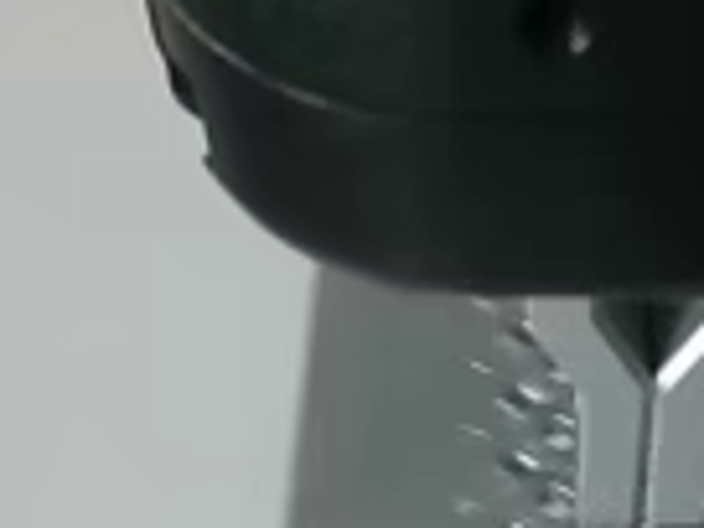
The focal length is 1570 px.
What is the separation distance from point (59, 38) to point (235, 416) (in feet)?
0.509

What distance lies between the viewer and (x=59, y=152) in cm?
49.8

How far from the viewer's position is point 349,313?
44.1 centimetres

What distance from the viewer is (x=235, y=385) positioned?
44.0cm

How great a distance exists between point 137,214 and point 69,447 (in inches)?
3.08

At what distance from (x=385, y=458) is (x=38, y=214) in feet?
0.457

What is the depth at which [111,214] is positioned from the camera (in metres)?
0.482

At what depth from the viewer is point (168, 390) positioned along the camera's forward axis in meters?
0.443

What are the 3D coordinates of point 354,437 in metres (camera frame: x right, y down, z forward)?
(0.000, 0.046, 0.421)

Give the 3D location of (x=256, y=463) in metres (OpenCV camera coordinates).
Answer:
(-0.026, 0.054, 0.425)

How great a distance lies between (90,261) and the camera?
1.554 ft

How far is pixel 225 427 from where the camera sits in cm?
43.3

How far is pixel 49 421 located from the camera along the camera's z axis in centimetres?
44.5

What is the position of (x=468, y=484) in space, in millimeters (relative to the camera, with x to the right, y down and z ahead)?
(30, 57, 407)

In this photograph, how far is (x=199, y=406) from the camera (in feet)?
1.439
